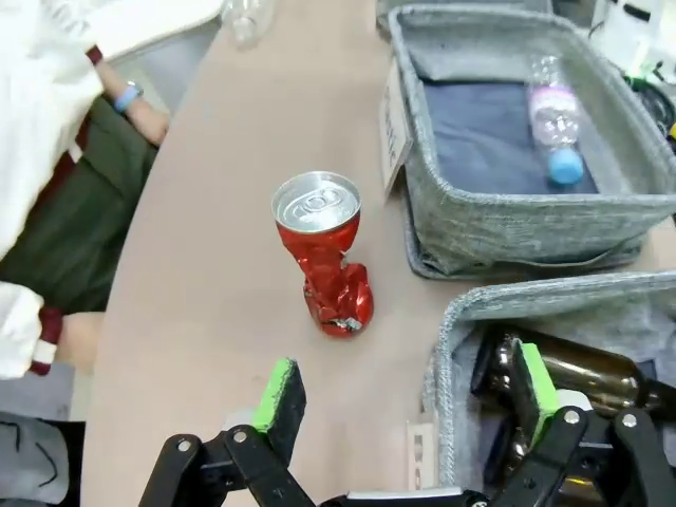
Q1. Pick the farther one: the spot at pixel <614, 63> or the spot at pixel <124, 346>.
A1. the spot at pixel <614, 63>

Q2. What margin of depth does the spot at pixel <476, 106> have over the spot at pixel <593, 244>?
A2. about 154 mm

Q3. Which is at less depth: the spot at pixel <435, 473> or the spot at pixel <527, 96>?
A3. the spot at pixel <435, 473>

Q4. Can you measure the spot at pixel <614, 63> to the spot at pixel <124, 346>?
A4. about 921 mm

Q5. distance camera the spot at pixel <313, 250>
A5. about 212 mm

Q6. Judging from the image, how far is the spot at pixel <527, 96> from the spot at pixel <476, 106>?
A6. about 68 mm

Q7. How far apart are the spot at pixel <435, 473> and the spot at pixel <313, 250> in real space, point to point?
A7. about 137 mm

